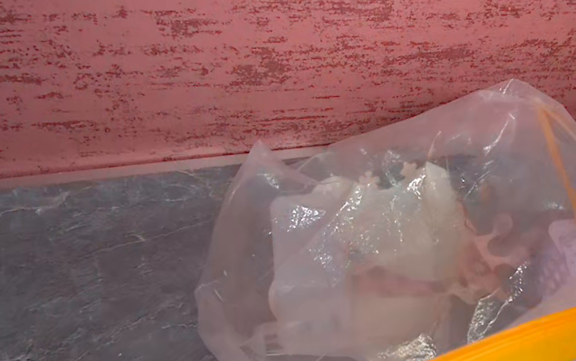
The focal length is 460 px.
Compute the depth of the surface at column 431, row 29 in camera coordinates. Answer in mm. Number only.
560
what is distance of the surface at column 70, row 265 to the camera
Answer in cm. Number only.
54.8
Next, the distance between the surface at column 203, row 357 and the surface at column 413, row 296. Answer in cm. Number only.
20.6
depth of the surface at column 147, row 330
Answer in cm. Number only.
49.4
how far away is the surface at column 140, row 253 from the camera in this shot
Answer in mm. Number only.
552
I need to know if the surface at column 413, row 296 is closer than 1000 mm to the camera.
yes
